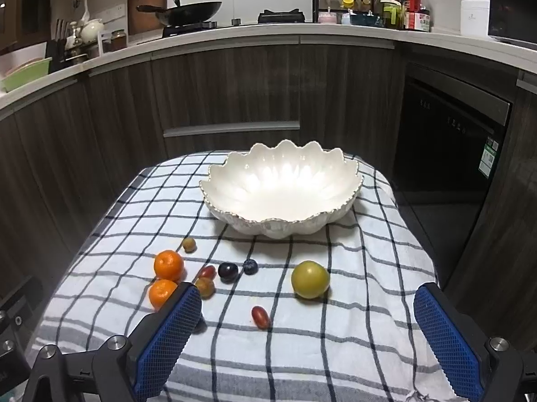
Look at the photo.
(1) When the fruit located at (309,278) is the comparison point, does the white scalloped bowl located at (284,190) sit farther from the camera or closer to it?
Solution: Farther
(2) For grasp planning: is the width of the fruit located at (309,278) less than 32 mm? Answer yes or no.
Solution: No
(3) Picture-wise, does getting the checked cloth located at (344,390) to the white scalloped bowl located at (284,190) require moving it down or up?
Solution: Up
(4) Is the checked cloth located at (344,390) a place that the white scalloped bowl located at (284,190) reaches by moving closer to the camera or farther from the camera?
Solution: Closer
